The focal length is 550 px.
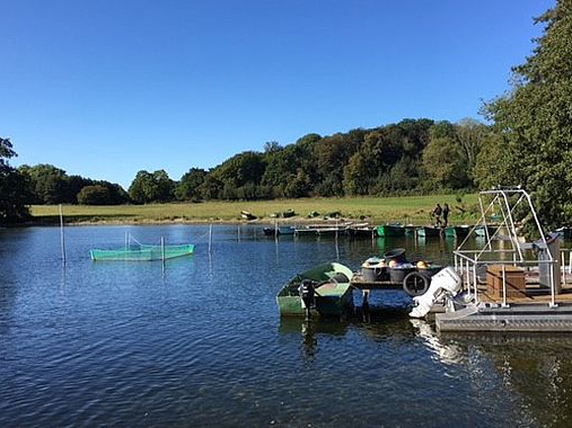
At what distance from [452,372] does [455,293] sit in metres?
5.75

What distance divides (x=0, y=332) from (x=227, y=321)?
9.02m

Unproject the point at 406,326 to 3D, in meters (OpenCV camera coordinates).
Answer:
(4.63, 4.31, 21.03)

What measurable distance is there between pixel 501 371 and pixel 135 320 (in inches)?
608

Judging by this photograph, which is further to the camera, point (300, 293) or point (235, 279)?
point (235, 279)

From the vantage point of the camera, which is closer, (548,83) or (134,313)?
(134,313)

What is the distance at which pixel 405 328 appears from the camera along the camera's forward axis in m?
20.7

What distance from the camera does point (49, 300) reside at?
98.6 feet

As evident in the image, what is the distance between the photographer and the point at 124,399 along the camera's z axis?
14315 mm

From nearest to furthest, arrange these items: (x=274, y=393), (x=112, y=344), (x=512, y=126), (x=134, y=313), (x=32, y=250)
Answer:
(x=274, y=393), (x=112, y=344), (x=134, y=313), (x=512, y=126), (x=32, y=250)

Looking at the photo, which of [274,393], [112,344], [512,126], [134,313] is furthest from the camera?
[512,126]

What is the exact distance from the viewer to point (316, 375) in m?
15.7

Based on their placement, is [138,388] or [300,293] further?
[300,293]

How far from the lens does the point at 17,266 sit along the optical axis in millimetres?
46117

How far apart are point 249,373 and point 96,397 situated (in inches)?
164

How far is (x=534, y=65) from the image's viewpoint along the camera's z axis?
4023 cm

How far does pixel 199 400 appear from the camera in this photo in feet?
45.7

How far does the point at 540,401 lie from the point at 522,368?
236 cm

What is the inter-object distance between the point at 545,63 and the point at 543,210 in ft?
26.0

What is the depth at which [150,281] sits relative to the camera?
1440 inches

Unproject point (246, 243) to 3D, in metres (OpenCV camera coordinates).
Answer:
(-4.60, 3.49, 64.39)

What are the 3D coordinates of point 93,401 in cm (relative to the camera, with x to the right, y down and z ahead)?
(-494, 481, 1424)

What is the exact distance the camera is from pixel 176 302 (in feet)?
93.0
